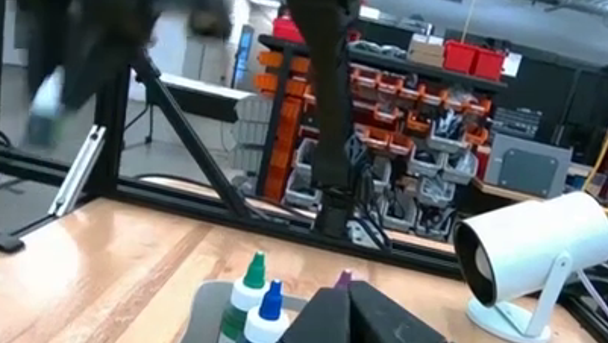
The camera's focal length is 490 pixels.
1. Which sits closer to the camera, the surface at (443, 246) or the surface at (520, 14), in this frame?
the surface at (443, 246)
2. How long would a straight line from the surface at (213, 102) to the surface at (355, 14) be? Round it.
3.1 m
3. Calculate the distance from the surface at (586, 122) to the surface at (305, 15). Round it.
4.0 m
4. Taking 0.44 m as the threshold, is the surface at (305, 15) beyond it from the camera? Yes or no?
yes
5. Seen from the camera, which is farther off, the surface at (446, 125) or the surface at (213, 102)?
the surface at (213, 102)
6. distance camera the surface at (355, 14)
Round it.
0.6 m
